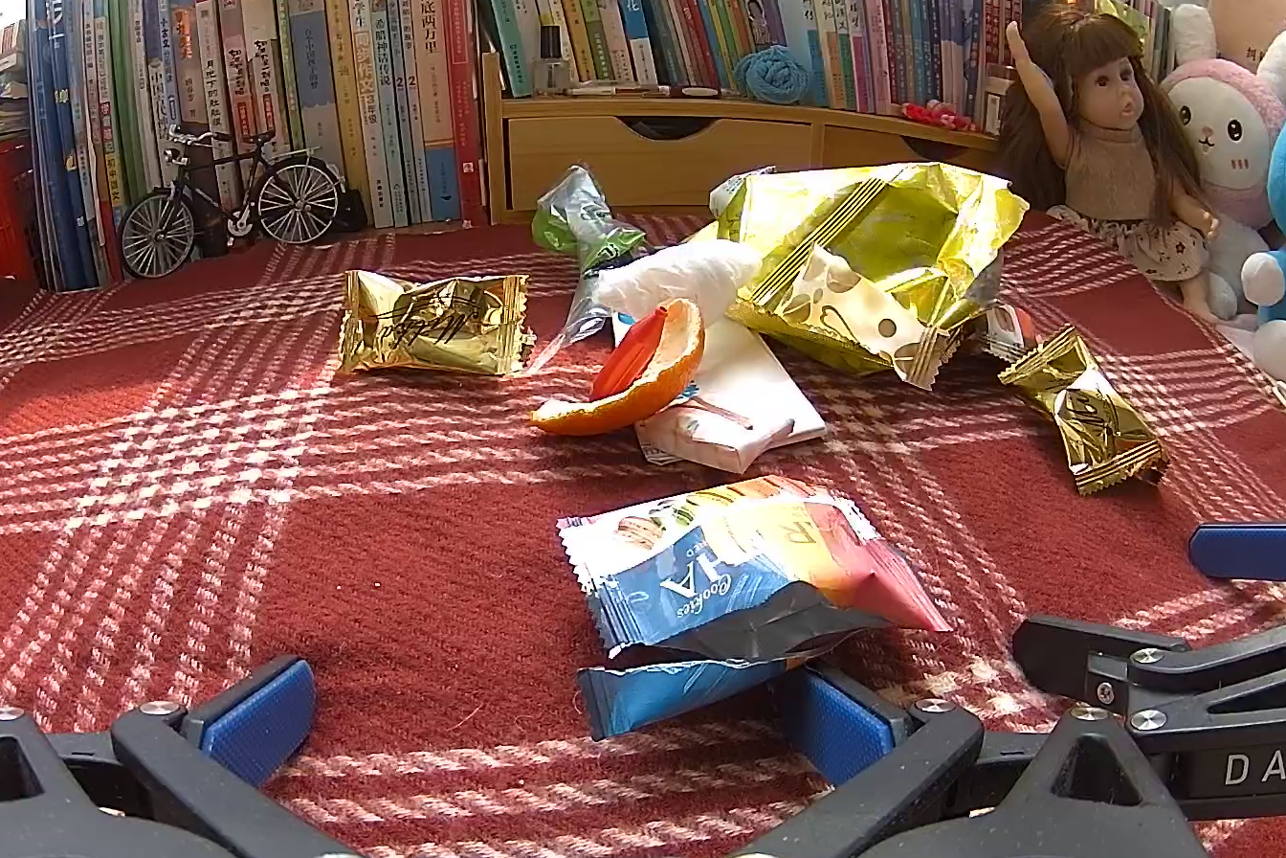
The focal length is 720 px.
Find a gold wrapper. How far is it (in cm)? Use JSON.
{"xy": [452, 323], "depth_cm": 25.3}
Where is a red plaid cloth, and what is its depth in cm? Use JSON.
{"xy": [85, 505], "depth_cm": 20.5}
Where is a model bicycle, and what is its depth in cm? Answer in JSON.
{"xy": [293, 193], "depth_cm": 46.9}
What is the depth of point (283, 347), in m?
0.298
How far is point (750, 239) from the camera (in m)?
0.282
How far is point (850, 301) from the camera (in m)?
0.214
